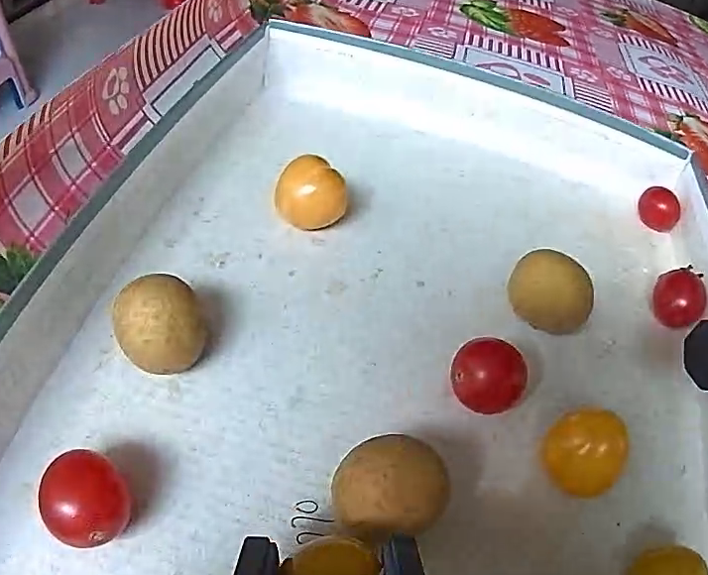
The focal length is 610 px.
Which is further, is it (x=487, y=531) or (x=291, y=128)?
(x=291, y=128)

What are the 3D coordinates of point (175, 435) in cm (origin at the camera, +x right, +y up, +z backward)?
(-4.7, -3.8, -15.2)

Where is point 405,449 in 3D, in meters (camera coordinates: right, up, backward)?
(0.012, -0.036, -0.133)

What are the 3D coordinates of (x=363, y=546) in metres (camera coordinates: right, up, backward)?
(0.002, -0.052, -0.117)

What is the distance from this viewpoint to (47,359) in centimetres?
15.6

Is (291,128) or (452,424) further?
(291,128)

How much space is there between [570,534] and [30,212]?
0.19 meters

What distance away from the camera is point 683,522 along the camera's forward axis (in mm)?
155

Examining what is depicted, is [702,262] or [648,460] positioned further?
[702,262]

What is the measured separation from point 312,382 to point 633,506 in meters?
0.10

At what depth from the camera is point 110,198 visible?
0.575ft

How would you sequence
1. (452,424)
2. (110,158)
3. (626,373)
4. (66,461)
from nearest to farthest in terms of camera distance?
1. (66,461)
2. (452,424)
3. (626,373)
4. (110,158)

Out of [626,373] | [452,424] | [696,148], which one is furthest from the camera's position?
[696,148]

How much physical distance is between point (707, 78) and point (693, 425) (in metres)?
0.40

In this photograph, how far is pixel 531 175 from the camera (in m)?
0.27

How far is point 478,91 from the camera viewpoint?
269mm

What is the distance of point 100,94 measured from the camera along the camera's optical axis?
206mm

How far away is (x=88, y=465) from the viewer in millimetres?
124

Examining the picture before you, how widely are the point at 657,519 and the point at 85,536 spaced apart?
0.508 ft

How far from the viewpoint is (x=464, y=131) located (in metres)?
0.28

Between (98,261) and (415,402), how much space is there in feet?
0.34

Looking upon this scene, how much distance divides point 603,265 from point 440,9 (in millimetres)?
282

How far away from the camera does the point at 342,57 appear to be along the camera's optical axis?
27.2 centimetres
